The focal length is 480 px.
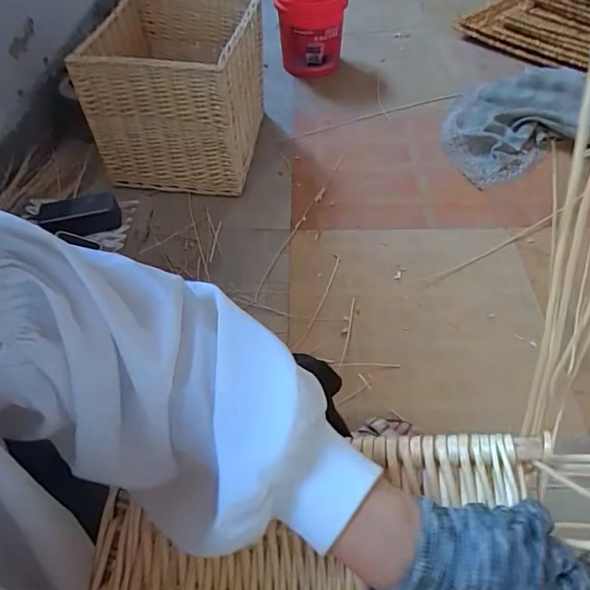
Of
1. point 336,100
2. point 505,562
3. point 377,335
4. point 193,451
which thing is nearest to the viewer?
point 505,562

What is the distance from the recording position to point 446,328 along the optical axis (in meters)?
1.126

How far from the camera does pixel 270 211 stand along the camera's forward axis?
1.413m

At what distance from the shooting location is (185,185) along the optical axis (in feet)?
4.682

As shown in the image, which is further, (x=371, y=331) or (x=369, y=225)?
(x=369, y=225)

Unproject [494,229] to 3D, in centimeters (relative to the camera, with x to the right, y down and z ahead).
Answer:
(57.3, -18.8, 135.5)

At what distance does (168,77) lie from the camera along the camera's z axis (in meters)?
1.161

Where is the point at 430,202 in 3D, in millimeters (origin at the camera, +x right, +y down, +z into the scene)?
(409, -281, 1430)

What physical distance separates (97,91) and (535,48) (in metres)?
1.864

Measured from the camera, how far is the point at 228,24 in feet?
4.881

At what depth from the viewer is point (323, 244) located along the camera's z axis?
1.304 meters

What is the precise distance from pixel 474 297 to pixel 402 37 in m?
1.612

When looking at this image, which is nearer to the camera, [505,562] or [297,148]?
[505,562]

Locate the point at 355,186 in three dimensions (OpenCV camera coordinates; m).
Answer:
(0.185, -0.333, 1.450)

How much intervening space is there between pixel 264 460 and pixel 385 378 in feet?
2.661

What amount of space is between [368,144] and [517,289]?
70.9 centimetres

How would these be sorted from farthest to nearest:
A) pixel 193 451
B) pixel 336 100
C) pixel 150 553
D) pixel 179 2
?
pixel 336 100, pixel 179 2, pixel 150 553, pixel 193 451

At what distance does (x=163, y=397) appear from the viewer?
0.311m

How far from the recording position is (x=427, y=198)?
1436 millimetres

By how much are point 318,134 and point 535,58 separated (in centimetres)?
114.8

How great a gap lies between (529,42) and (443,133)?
2.860 ft

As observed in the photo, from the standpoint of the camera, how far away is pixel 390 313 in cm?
115.3

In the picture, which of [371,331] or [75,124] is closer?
[371,331]
